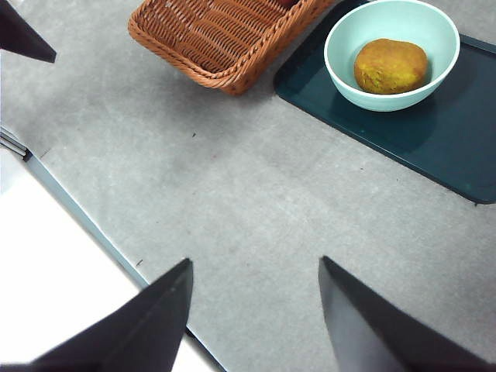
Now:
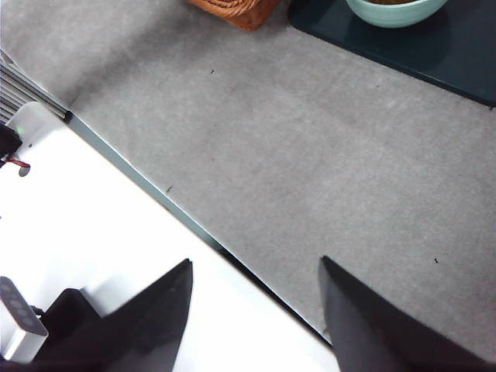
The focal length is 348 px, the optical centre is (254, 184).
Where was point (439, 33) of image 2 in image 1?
[424, 119]
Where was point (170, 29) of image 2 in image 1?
[152, 85]
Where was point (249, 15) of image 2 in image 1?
[234, 85]
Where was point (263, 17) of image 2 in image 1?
[249, 84]
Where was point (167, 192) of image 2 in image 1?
[137, 266]
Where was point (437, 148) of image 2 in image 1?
[421, 243]
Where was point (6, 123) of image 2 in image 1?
out of view
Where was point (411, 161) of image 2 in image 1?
[395, 255]
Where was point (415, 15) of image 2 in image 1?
[402, 104]
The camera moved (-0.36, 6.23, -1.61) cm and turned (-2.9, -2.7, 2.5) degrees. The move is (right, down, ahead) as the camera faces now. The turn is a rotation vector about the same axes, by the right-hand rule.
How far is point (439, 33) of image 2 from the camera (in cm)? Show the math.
Match in image 1: (424, 119)
Lens distortion: small
Corrected for the turn = (424, 119) rotated by (2.9, 2.7, -2.5) degrees = (443, 91)
Parallax in y = 91 − 33 = 58 px
Pixels from centre = 91 − 184 = -93 px
Depth = (focal length × move down − pixels from centre × move ahead) ÷ parallax = (348 × 6.23 − (-93) × (-1.61)) ÷ 58 = (2168.04 − 149.73) ÷ 58 = 2018.31 ÷ 58 = 34.8 cm
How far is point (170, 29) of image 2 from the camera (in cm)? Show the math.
Match in image 1: (152, 85)
Lens distortion: small
Corrected for the turn = (152, 85) rotated by (2.9, 2.7, -2.5) degrees = (164, 71)
Parallax in y = 71 − 29 = 42 px
Pixels from centre = 71 − 184 = -113 px
Depth = (focal length × move down − pixels from centre × move ahead) ÷ parallax = (348 × 6.23 − (-113) × (-1.61)) ÷ 42 = (2168.04 − 181.93) ÷ 42 = 1986.11 ÷ 42 = 47.3 cm
